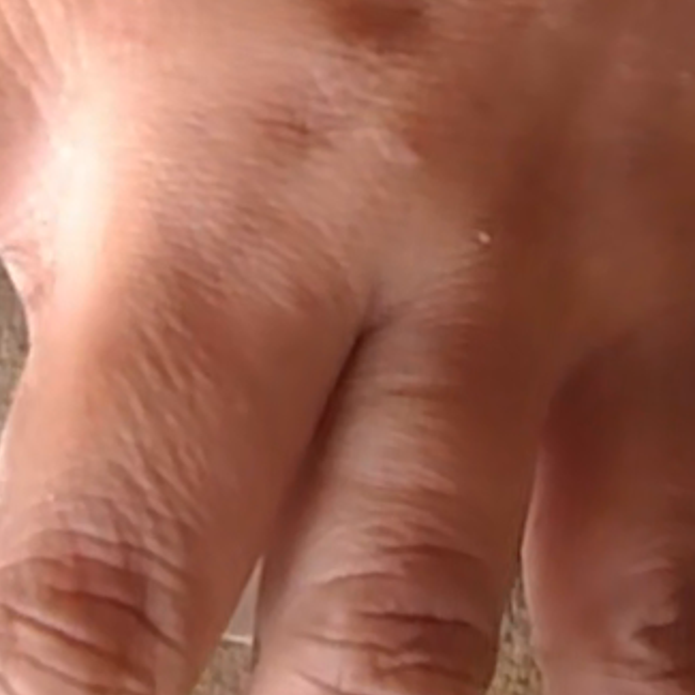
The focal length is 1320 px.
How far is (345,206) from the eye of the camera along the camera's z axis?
0.319ft

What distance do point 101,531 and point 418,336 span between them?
0.028 meters

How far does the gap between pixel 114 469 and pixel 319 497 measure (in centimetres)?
1.6

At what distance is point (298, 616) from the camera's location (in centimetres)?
9.4

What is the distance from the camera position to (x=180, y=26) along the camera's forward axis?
0.315ft

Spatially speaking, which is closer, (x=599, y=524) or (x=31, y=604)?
(x=31, y=604)

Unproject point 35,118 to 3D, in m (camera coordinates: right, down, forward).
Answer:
(-0.024, -0.017, 0.100)

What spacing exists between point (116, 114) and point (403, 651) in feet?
0.146

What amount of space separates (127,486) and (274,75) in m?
0.032

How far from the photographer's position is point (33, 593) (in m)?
0.088

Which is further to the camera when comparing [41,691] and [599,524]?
[599,524]

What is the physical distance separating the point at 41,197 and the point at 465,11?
36 mm

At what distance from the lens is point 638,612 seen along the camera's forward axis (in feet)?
0.351

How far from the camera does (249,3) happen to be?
9.6 cm

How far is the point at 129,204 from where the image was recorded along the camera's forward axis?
99mm

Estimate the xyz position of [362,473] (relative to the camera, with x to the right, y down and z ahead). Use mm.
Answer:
(1, 9, 96)

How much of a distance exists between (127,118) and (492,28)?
1.12 inches

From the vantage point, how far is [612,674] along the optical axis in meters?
0.107

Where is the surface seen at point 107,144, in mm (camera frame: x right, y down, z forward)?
(-18, -15, 99)

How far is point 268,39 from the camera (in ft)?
0.318
